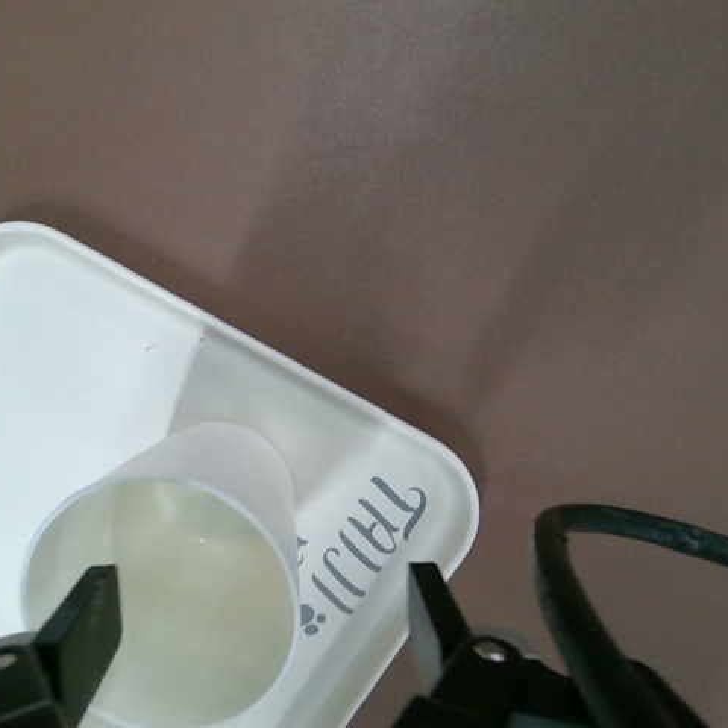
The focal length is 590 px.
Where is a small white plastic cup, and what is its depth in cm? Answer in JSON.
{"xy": [194, 524], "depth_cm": 23.3}
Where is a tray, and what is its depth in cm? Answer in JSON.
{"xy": [56, 364], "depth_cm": 22.9}
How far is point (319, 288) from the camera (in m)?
0.219
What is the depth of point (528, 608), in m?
0.238
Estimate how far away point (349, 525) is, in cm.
23.4
